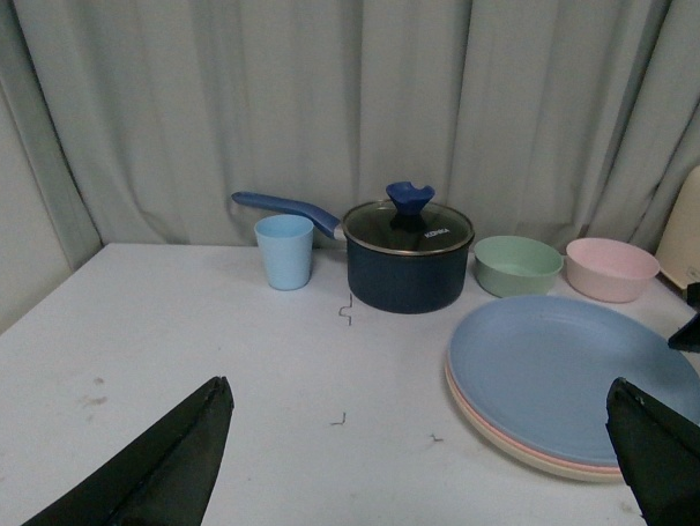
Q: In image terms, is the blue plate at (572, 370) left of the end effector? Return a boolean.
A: False
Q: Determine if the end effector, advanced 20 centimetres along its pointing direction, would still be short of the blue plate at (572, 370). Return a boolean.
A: True
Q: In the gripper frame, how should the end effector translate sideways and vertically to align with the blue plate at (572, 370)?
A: Right 20.4 centimetres / down 24.7 centimetres
